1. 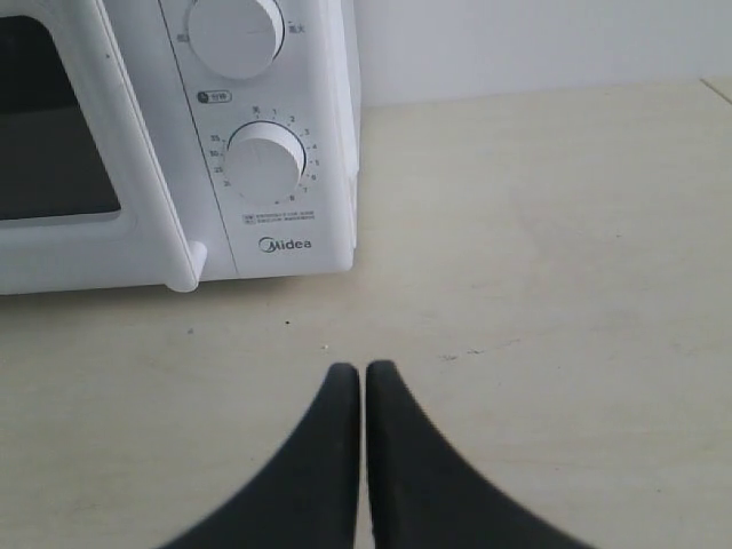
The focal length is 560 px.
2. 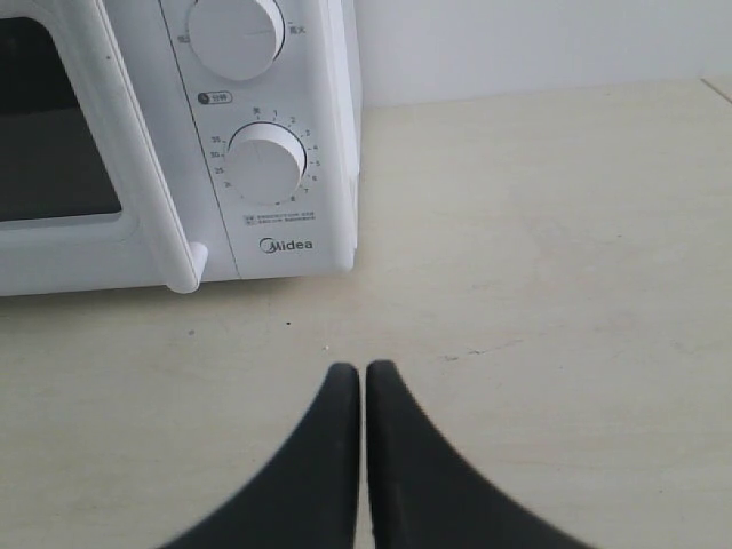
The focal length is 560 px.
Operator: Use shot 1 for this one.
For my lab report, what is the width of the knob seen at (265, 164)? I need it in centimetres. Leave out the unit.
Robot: 4.9
